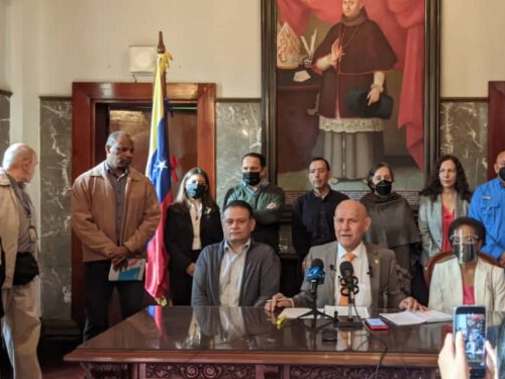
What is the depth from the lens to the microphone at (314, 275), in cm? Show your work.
Opposite edges: (315, 258), (315, 293)
Real size across the line of sight ≈ 15.4 cm
Size in pixels = 293 - 258 = 35 px
Focal length ≈ 630 px
Depth = focal length × real size / size in pixels = 630 × 15.4 / 35 = 277.2 cm
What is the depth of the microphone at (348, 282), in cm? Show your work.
Opposite edges: (348, 261), (350, 303)
Real size across the line of sight ≈ 18.4 cm
Size in pixels = √((350 - 348)² + (303 - 261)²) = 42 px
Depth = focal length × real size / size in pixels = 630 × 18.4 / 42 = 276.0 cm
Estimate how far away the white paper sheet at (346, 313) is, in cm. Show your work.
Opposite edges: (323, 310), (369, 313)
Real size across the line of sight ≈ 22.3 cm
Size in pixels = √((369 - 323)² + (313 - 310)²) = 46 px
Depth = focal length × real size / size in pixels = 630 × 22.3 / 46 = 305.4 cm
